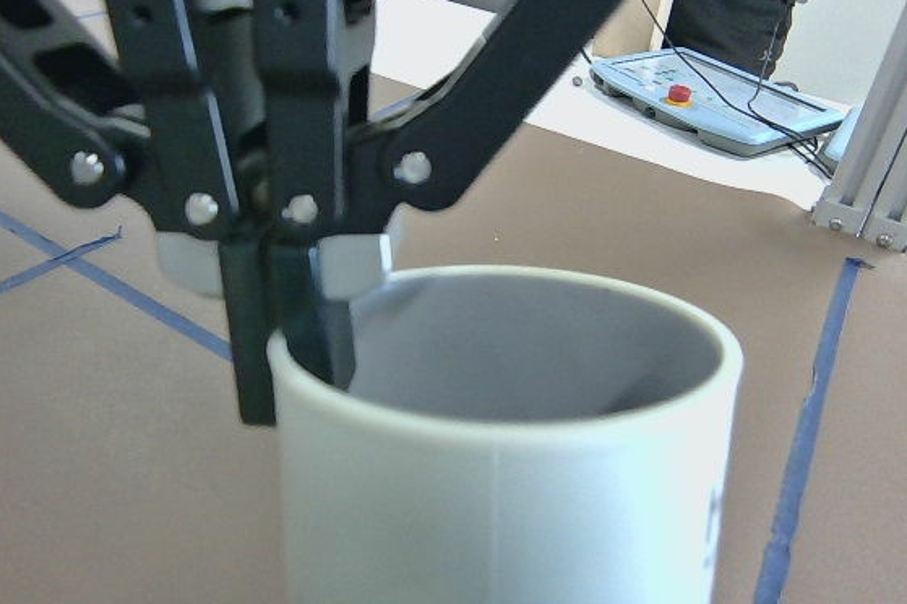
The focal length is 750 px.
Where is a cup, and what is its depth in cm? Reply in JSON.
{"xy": [521, 448], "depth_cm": 10.2}
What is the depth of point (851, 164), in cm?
53.8
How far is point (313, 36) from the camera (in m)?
0.102
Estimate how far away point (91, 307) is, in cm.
41.4
